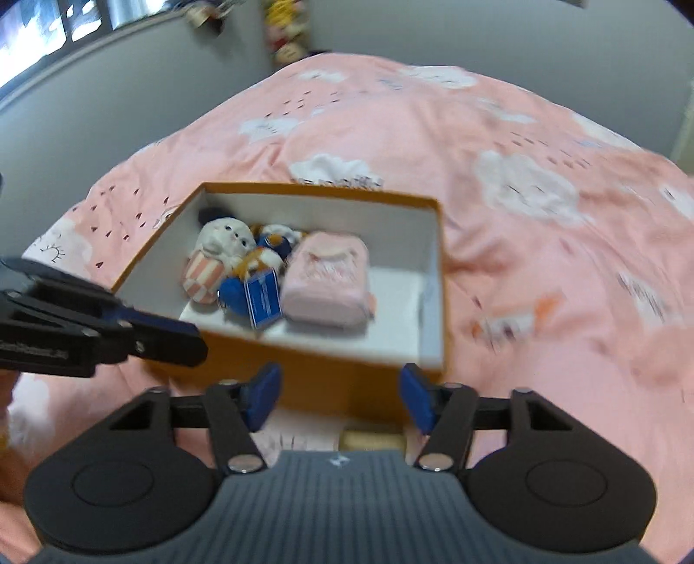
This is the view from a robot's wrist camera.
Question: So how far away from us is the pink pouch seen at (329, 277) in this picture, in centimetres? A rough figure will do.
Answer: 34 centimetres

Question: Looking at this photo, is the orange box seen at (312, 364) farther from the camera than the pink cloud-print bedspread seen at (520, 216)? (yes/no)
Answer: no

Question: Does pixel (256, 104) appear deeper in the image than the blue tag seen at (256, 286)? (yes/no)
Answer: yes

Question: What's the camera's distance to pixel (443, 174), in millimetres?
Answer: 418 millimetres

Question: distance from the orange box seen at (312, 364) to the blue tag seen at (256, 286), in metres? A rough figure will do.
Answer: 0.14 metres

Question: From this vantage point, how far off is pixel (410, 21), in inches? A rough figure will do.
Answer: 52 inches

